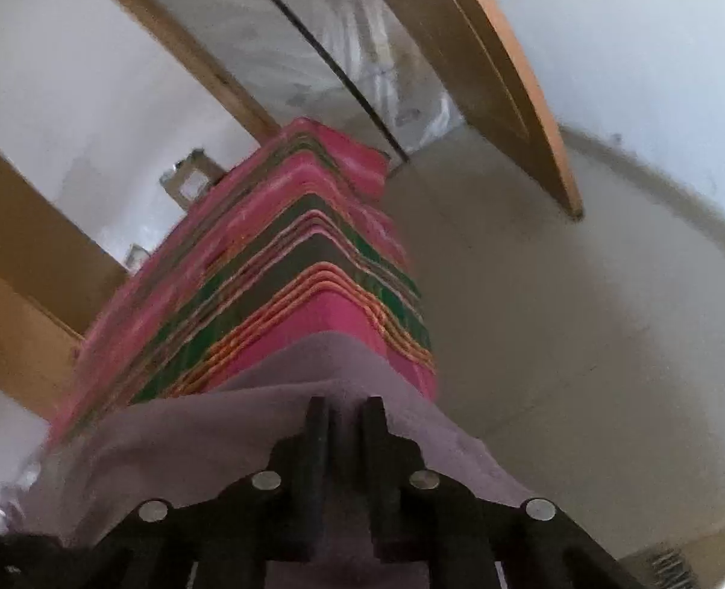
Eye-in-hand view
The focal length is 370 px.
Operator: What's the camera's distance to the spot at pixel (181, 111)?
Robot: approximately 1297 millimeters
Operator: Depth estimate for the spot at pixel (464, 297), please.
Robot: approximately 1096 millimeters
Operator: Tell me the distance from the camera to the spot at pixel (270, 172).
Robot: approximately 460 millimeters
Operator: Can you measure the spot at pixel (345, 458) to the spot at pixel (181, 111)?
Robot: approximately 1628 millimeters
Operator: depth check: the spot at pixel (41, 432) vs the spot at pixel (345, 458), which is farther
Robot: the spot at pixel (41, 432)
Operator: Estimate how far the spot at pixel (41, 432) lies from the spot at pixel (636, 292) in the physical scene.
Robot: approximately 2594 millimeters
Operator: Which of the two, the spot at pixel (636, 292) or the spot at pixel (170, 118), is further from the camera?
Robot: the spot at pixel (170, 118)
